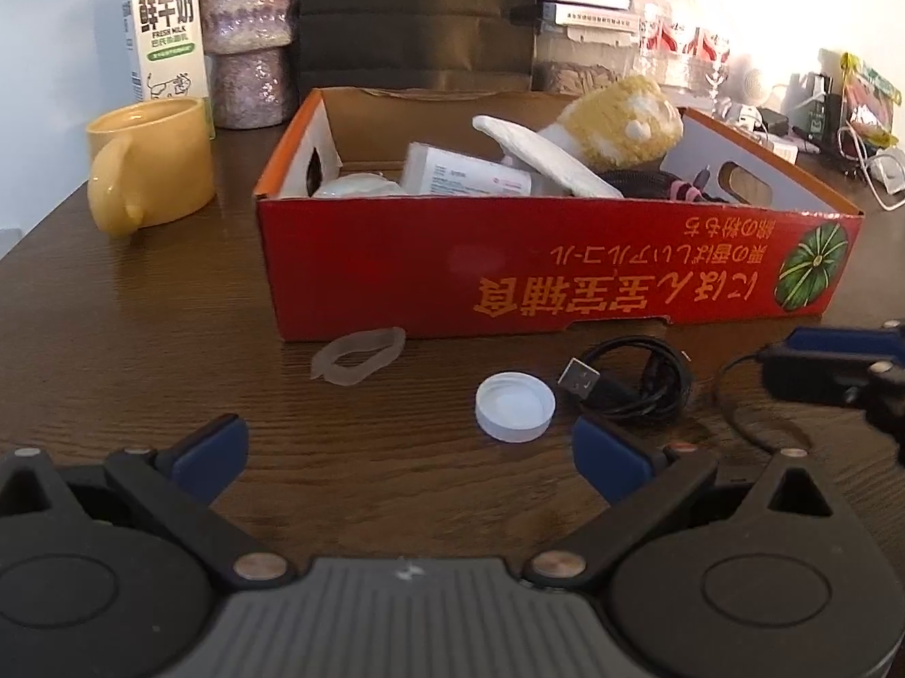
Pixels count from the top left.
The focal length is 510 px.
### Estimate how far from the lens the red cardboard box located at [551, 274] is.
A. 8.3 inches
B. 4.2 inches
A

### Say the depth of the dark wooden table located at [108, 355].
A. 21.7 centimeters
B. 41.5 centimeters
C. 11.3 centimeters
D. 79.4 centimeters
A

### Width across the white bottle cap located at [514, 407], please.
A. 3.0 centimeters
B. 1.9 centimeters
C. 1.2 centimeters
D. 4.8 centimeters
A

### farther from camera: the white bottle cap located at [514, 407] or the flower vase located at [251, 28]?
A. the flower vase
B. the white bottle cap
A

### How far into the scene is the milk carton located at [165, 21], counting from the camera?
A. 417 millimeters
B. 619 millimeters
A

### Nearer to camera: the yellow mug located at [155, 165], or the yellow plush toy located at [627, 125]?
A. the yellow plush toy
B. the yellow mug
A

